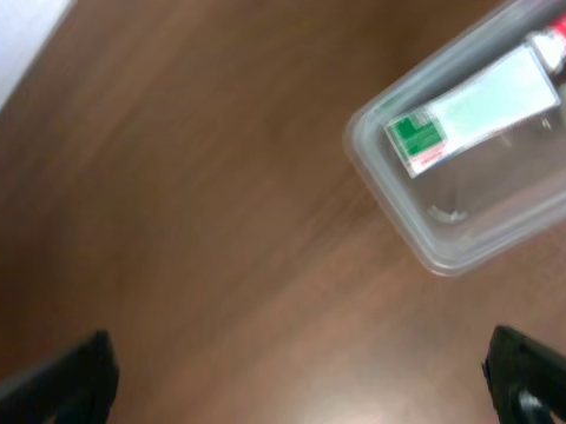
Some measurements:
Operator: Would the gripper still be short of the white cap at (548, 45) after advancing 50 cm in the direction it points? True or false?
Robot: False.
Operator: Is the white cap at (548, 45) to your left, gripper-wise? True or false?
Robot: False.
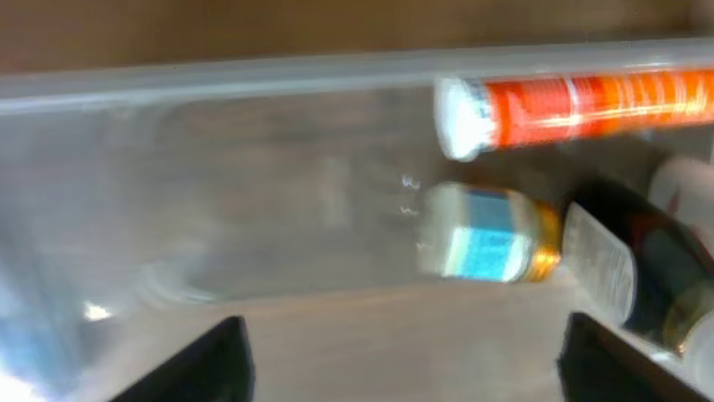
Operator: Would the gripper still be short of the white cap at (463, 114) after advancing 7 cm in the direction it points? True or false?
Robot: True.
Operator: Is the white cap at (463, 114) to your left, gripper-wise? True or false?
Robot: False.
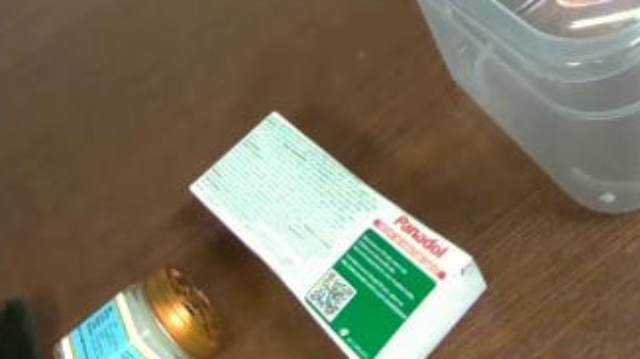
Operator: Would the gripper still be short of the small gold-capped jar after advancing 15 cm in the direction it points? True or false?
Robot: False.
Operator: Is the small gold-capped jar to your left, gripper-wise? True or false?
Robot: True.
